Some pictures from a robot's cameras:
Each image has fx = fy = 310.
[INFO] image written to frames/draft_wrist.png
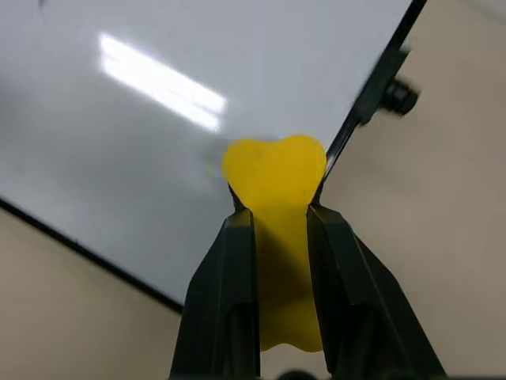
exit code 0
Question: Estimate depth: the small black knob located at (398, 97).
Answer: about 12.2 cm

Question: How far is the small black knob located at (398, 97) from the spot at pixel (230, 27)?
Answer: about 7.5 cm

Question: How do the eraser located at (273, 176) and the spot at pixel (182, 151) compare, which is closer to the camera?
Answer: the eraser located at (273, 176)

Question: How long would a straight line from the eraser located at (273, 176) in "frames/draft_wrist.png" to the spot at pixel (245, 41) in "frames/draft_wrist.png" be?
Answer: about 6.8 cm

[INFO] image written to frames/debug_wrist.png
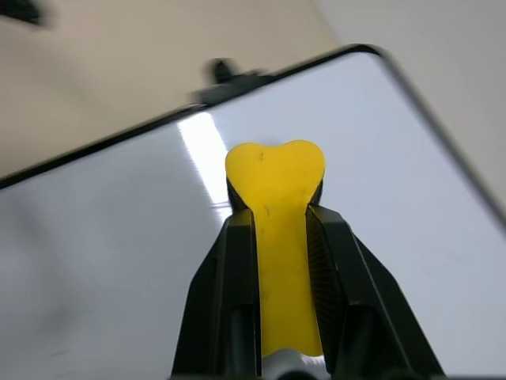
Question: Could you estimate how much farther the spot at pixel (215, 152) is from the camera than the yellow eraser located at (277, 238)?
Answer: about 3.7 cm

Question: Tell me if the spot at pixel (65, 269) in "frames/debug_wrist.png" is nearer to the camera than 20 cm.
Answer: yep

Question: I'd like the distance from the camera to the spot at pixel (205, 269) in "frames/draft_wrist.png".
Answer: about 7.0 cm

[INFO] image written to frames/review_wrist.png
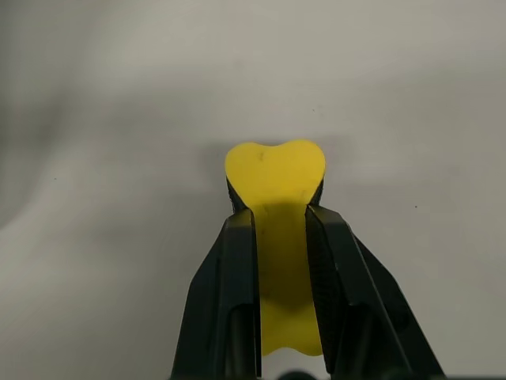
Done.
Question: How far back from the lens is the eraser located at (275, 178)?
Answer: about 9.9 cm

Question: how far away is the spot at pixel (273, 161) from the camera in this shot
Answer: about 10.2 cm

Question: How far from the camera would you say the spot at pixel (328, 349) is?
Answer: about 7.1 cm

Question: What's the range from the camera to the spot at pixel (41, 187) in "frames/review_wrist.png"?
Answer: about 13.1 cm

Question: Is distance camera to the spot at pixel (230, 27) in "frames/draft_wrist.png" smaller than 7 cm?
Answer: nope

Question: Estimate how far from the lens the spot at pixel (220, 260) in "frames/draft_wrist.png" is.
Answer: about 6.9 cm

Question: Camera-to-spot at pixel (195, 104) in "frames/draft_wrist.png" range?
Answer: about 13.4 cm

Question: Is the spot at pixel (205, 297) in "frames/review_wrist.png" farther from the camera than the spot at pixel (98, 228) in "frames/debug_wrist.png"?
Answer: nope

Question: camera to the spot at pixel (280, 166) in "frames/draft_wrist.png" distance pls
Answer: about 9.9 cm

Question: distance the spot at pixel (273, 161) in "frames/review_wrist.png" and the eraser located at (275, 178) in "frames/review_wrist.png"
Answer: about 0.6 cm

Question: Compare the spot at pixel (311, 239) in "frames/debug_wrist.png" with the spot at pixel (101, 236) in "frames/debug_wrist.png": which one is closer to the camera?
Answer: the spot at pixel (311, 239) in "frames/debug_wrist.png"

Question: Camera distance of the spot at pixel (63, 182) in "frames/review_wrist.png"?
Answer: about 13.2 cm

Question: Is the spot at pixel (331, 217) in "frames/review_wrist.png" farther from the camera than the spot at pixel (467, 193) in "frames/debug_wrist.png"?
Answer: nope

